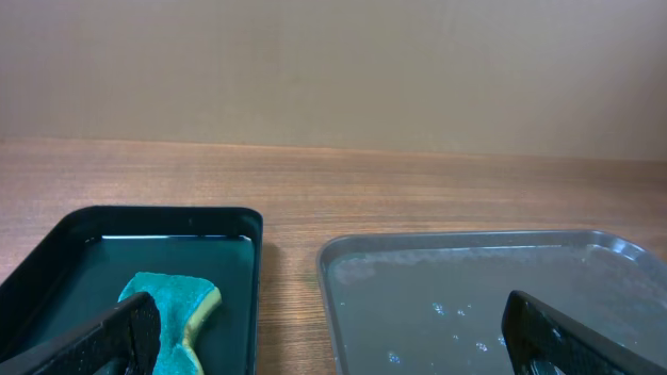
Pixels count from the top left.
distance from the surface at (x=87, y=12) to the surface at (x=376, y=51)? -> approx. 41.9 centimeters
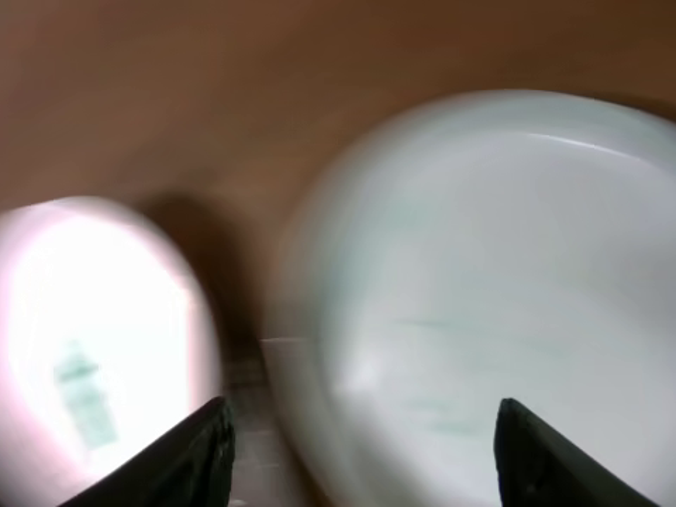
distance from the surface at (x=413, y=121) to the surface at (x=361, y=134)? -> approx. 2.7 centimeters
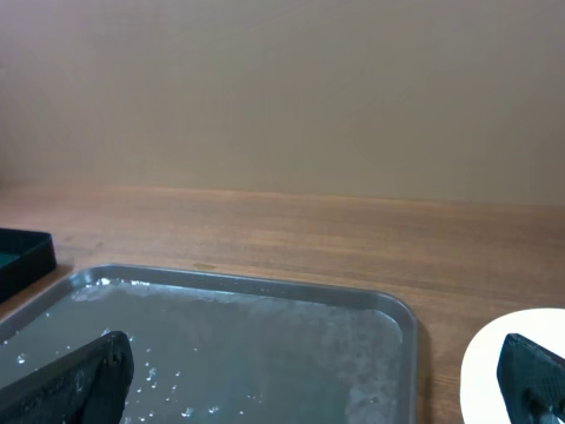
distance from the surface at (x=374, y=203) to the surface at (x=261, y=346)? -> approx. 33.8 centimeters
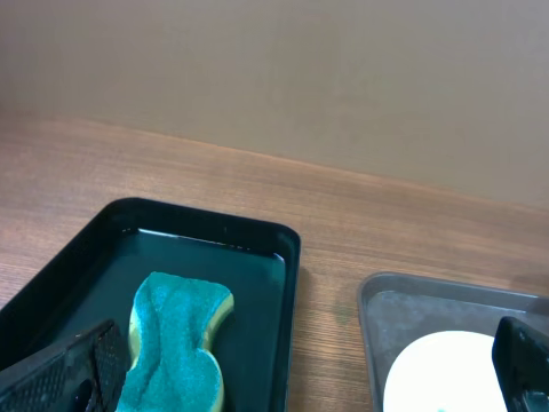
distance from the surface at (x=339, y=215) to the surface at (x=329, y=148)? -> approx. 15.8 centimeters
